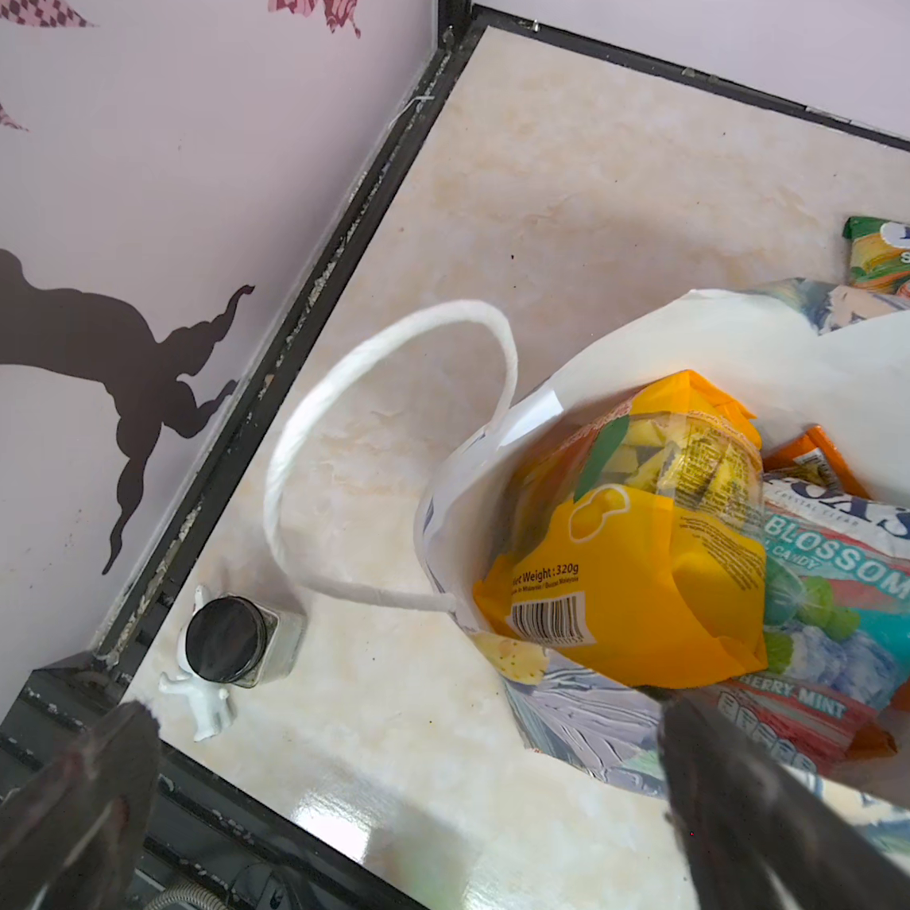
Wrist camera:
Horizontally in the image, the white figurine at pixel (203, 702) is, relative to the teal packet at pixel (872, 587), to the left.
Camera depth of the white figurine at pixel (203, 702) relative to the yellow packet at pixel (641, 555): farther.
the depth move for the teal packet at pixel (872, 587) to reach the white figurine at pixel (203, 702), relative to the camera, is farther
